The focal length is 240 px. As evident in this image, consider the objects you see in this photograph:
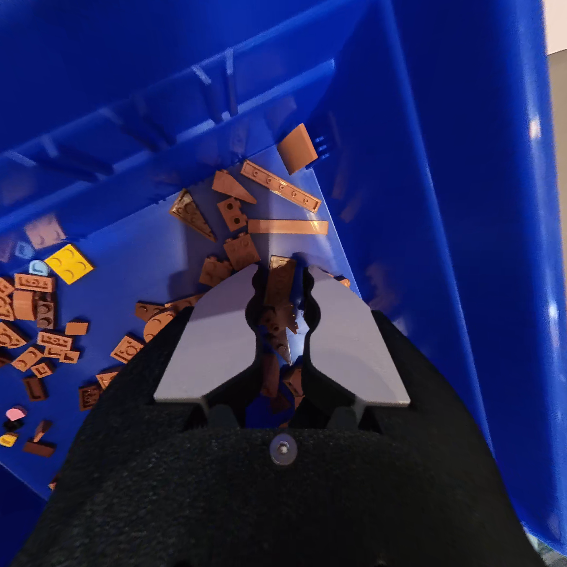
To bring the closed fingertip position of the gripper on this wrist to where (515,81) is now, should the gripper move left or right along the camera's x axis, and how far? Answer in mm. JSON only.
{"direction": "right", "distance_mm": 45}

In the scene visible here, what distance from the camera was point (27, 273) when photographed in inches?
5.00

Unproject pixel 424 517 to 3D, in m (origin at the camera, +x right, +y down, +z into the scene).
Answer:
(0.025, 0.041, 0.041)

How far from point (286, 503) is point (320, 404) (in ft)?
0.108

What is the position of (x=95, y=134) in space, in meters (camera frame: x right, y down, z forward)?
(-0.048, -0.038, 0.061)

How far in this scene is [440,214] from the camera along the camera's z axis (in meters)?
0.075

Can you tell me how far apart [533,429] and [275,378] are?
12.0 centimetres

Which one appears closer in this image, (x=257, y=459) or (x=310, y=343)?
(x=257, y=459)

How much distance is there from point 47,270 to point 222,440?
0.466 ft

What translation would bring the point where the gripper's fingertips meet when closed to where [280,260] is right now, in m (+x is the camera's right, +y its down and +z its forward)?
(-0.001, -0.005, 0.000)

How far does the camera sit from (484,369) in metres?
0.091

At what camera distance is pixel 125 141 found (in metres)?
0.068

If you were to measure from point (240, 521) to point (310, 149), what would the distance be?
0.417 ft

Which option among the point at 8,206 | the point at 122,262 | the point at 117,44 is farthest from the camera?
the point at 122,262

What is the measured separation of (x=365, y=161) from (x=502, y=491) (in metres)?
0.102

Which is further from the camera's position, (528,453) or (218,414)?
(528,453)

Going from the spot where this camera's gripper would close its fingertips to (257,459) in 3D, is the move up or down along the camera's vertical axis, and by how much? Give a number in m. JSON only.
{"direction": "down", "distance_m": 0.044}

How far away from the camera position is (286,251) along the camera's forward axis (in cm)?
14.7

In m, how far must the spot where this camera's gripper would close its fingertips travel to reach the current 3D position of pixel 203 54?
0.102

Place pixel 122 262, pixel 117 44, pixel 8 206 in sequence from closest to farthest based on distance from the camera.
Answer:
pixel 117 44 → pixel 8 206 → pixel 122 262

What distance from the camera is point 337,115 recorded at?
95mm

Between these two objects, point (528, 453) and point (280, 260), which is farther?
point (280, 260)

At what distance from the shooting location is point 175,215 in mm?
127

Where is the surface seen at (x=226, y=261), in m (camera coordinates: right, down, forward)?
(-0.034, -0.013, 0.142)

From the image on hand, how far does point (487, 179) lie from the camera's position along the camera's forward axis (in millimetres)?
58

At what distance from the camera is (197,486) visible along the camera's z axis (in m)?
0.044

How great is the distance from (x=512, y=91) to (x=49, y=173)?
11.2 centimetres
